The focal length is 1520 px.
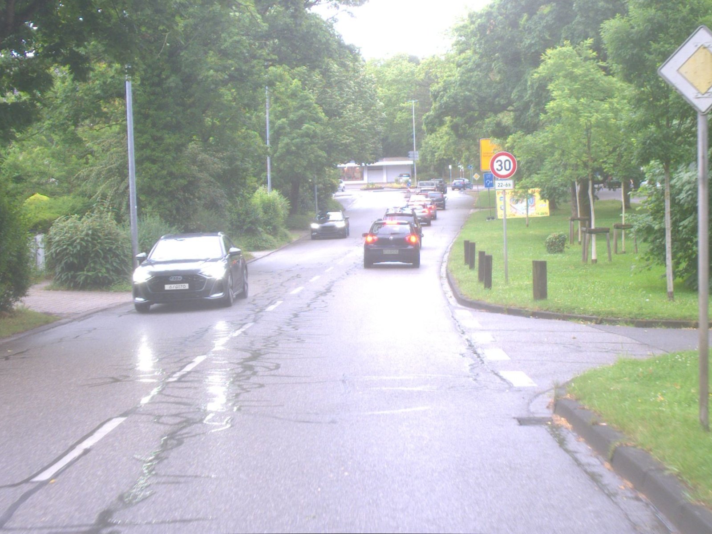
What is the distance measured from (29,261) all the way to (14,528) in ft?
66.1

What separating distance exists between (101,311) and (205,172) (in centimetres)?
1882

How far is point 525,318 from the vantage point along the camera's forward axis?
81.9ft

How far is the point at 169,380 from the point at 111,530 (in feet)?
25.6

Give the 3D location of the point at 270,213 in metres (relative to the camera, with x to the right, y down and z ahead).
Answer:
(-3.85, -2.38, 68.30)

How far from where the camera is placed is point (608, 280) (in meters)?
33.3

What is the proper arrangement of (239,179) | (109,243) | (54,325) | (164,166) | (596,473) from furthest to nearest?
(239,179) → (164,166) → (109,243) → (54,325) → (596,473)

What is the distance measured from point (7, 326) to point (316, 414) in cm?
1240

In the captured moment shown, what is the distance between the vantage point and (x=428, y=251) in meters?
46.6

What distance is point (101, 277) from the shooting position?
1458 inches

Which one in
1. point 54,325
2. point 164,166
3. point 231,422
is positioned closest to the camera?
point 231,422

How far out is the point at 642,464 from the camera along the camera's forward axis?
9288 millimetres

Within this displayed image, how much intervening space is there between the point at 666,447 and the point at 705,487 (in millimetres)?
1347

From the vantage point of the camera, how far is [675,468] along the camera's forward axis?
8793mm

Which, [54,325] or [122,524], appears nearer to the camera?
[122,524]

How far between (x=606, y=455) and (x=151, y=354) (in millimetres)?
9056

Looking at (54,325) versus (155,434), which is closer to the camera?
(155,434)

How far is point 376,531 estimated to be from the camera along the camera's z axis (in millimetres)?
7718

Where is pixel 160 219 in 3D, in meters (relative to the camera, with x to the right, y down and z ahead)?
(-5.77, -1.40, 45.02)

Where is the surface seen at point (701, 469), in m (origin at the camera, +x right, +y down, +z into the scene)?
(1.91, 1.11, 8.45)

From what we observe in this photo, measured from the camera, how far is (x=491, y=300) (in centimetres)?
2867

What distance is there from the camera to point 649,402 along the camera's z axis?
38.0 ft
